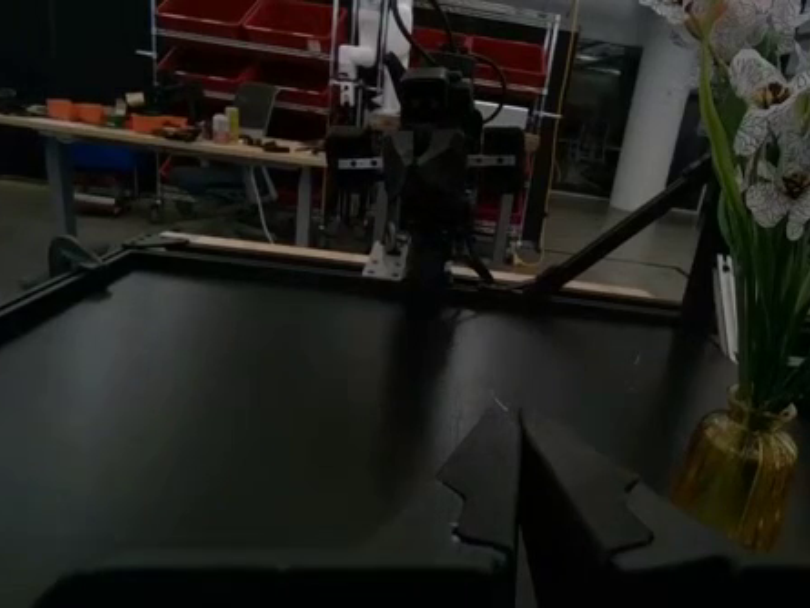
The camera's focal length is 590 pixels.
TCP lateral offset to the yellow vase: right: 13.0 centimeters
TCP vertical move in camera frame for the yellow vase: down
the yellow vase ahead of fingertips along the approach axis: 17.0 centimeters
